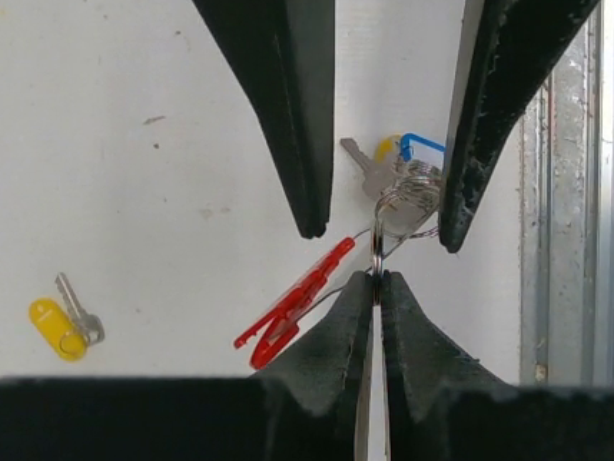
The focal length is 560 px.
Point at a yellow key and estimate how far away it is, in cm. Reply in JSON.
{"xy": [55, 324], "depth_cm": 37.5}
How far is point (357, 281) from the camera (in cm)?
13.3
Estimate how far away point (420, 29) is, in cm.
34.4
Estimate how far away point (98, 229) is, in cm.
36.9
